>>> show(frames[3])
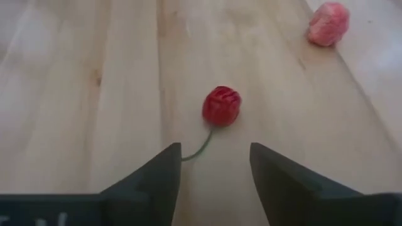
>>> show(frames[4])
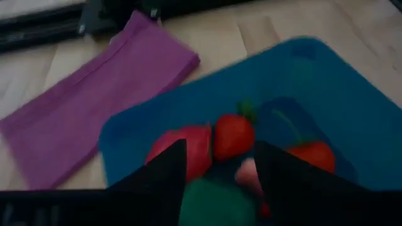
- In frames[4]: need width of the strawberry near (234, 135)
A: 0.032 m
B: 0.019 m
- A
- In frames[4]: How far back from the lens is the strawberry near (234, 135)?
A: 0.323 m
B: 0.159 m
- B
